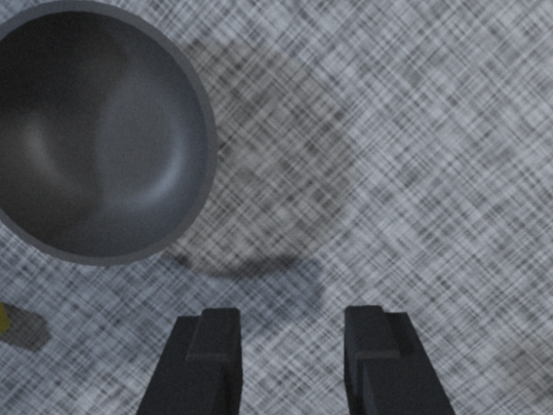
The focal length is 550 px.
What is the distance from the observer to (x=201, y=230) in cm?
18.9

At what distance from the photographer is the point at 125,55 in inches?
6.66

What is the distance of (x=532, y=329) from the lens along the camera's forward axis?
186mm

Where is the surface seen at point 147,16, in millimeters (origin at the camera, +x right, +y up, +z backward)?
(-40, 59, -172)

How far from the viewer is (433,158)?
0.174 meters

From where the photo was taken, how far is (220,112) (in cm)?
17.8

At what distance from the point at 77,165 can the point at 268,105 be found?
6.6 centimetres

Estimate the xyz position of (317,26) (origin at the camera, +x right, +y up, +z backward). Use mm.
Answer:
(13, 55, -168)

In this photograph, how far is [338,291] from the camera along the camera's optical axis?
0.621 feet

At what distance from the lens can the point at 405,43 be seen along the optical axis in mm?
166

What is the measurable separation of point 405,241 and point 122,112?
10.1 cm

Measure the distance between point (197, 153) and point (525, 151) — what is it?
0.102 meters

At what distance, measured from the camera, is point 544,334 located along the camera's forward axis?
186 millimetres

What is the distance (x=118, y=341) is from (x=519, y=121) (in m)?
0.157

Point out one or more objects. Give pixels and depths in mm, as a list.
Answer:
- bowl (87,133): 179 mm
